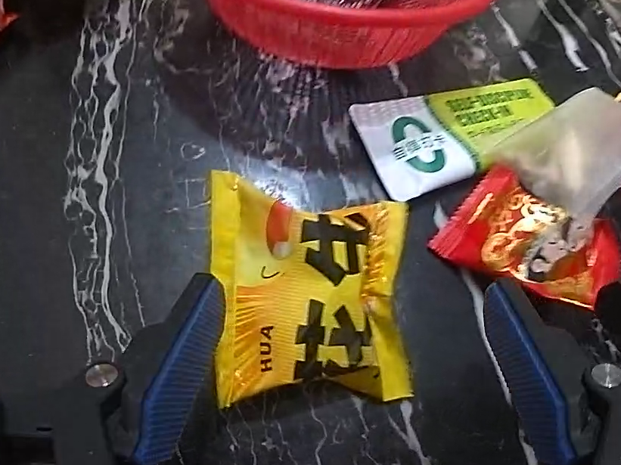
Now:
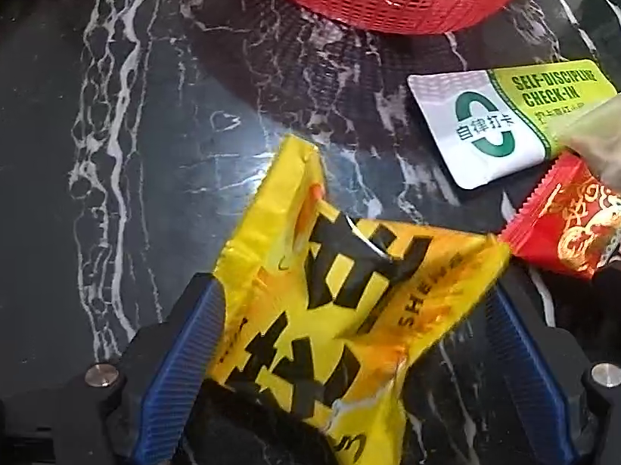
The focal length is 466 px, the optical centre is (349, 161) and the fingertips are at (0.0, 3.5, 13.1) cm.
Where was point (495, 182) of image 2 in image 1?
[427, 195]
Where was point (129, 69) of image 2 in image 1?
[111, 109]
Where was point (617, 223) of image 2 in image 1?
[539, 229]
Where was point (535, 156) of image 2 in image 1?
[465, 171]
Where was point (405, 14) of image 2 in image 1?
[344, 52]
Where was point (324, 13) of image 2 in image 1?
[278, 53]
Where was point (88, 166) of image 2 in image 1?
[79, 192]
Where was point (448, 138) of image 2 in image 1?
[384, 158]
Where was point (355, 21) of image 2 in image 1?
[304, 59]
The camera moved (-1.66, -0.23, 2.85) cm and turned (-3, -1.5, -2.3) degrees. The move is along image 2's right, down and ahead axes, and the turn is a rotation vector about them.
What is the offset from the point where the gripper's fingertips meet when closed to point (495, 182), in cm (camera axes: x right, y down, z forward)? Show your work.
Match in image 1: (427, 195)
Lens distortion: too large to triangulate
Depth by eye ≈ 17.7 cm
Right of the camera ≈ 5.8 cm
Down from the camera ≈ 0.8 cm
From the fingertips = (right, down, depth) - fingertips = (5.8, 0.8, 17.7) - (0.0, 3.5, 13.1) = (5.8, -2.7, 4.6) cm
If I closed now, would that point be between the fingertips? no
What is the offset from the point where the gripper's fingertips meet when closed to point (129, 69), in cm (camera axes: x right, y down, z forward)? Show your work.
Match in image 1: (111, 109)
Lens distortion: too large to triangulate
Depth by eye ≈ 17.0 cm
Right of the camera ≈ -8.8 cm
Down from the camera ≈ -3.7 cm
From the fingertips = (right, down, depth) - fingertips = (-8.8, -3.7, 17.0) - (0.0, 3.5, 13.1) = (-8.8, -7.2, 3.9) cm
If I closed now, would that point be between the fingertips? no
